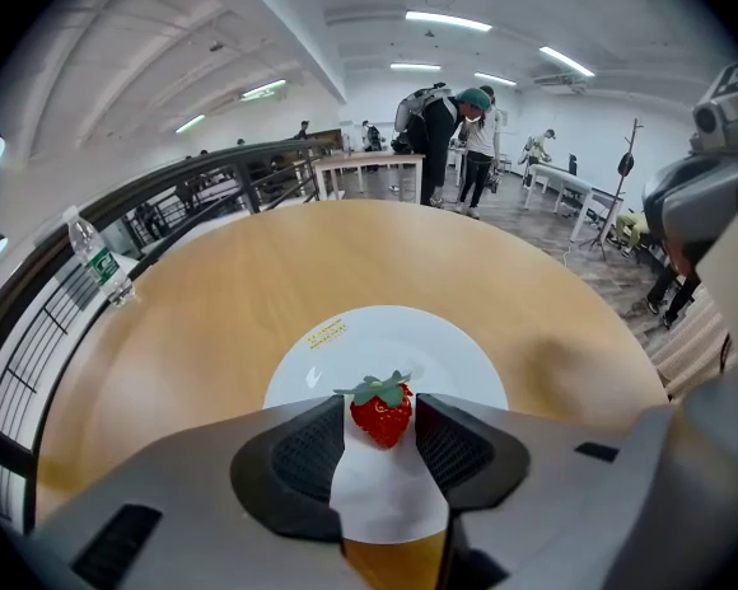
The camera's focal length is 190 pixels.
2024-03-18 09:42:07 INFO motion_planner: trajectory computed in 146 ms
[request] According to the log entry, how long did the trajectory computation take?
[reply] 146 ms
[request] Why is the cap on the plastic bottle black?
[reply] The cap on the bottle is not black; it is white.
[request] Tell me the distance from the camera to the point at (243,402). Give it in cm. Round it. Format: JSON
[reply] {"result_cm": 11}
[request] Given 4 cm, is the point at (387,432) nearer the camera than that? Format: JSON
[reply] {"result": false}
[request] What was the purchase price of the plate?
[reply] The photo cannot show that.
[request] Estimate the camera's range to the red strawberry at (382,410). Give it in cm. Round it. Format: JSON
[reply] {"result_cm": 9}
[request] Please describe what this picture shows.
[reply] A robotic gripper is positioned around a strawberry over a white plate on a round table, with a plastic bottle nearby and several people in a large room behind it.
